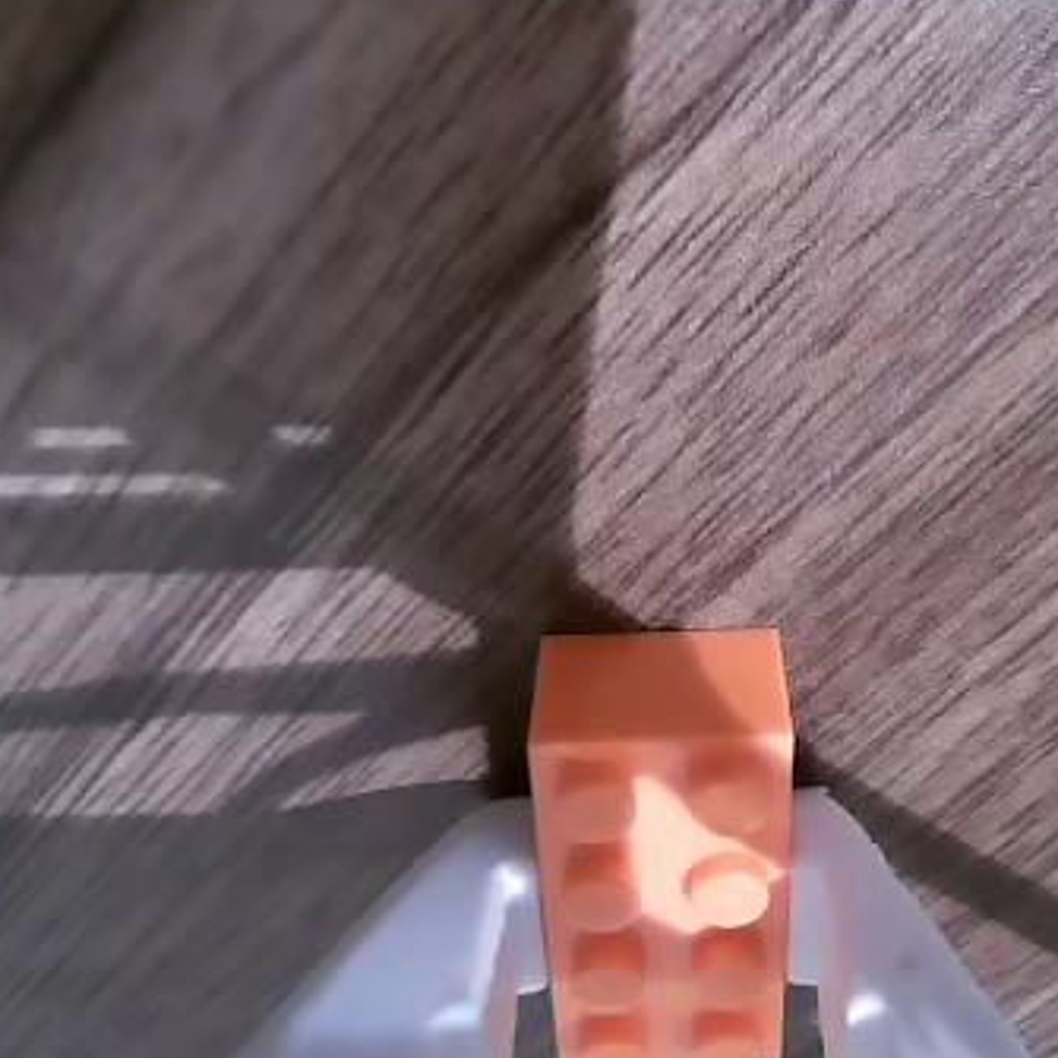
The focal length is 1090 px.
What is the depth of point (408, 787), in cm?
8.9
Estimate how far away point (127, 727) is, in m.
0.09
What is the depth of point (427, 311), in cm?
7.1
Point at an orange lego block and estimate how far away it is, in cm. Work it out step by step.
Location: (664, 727)
Edges: (541, 859), (790, 852)
Span in pixels = √((790 - 541)² + (859 - 852)²) = 249 px
True span ≈ 1.8 cm
Depth = focal length · true span / span in pixels = 1090 · 1.8 / 249 = 7.9 cm
